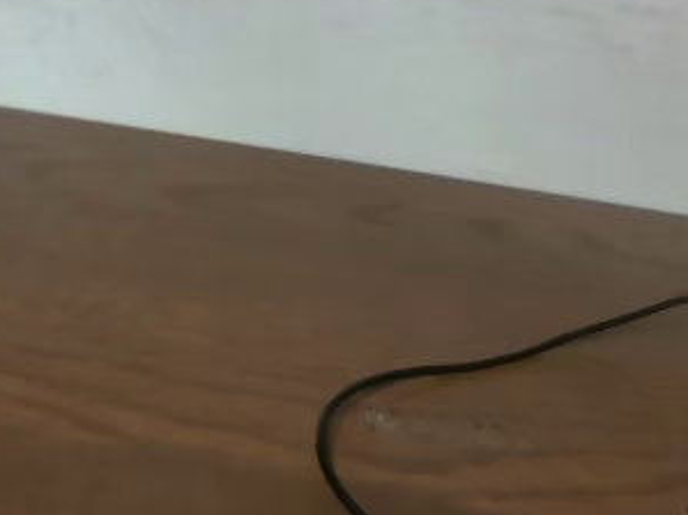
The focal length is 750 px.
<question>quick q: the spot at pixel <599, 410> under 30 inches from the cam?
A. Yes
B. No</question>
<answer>A.</answer>
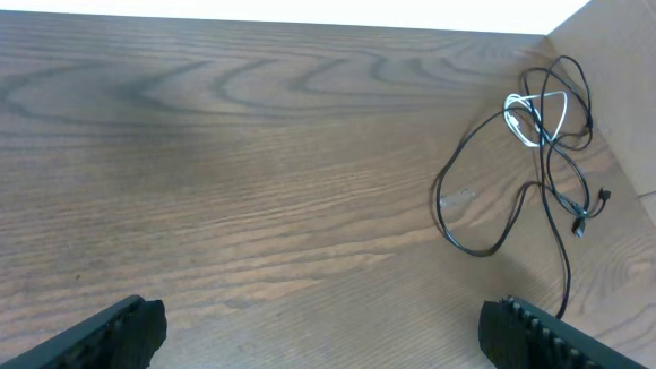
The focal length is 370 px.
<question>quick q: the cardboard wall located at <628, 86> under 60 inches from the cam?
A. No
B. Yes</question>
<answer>B.</answer>
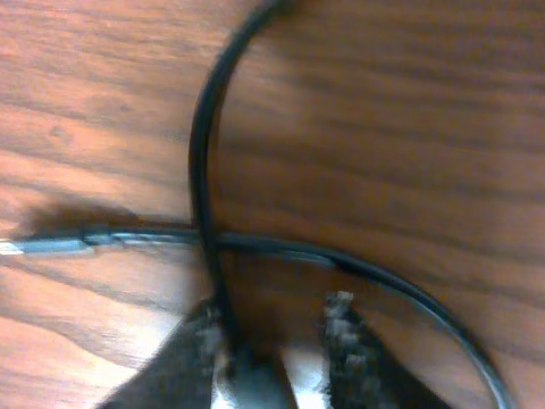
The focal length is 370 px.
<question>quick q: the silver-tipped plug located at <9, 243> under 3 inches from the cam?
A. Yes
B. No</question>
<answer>B.</answer>
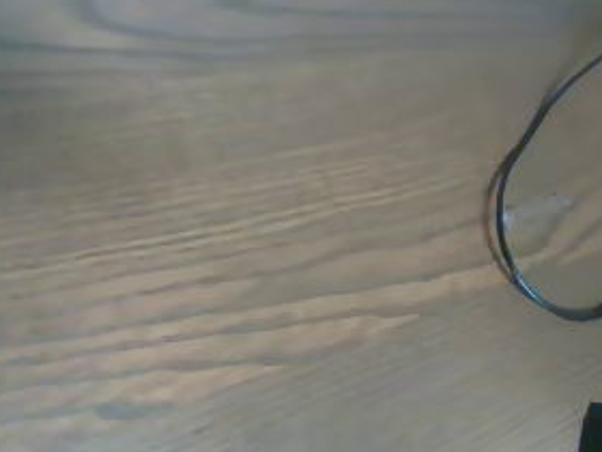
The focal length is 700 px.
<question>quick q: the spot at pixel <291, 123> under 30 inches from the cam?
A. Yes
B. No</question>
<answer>A.</answer>
